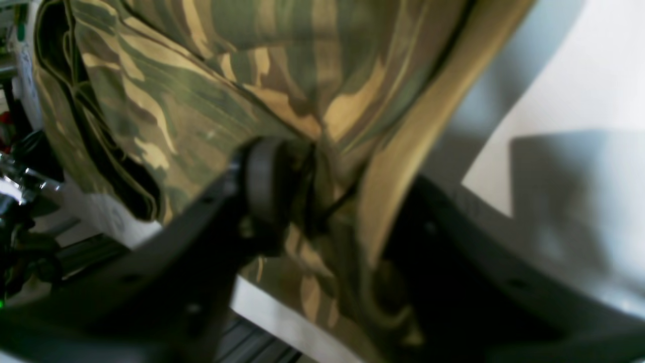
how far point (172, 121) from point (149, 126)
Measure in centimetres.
2.2 cm.
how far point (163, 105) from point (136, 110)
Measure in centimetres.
2.5 cm.
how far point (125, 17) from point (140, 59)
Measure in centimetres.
2.4 cm.
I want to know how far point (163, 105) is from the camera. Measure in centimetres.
15.5 cm.
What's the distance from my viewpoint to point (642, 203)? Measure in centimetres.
6.6 cm.
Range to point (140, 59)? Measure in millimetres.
152 mm.
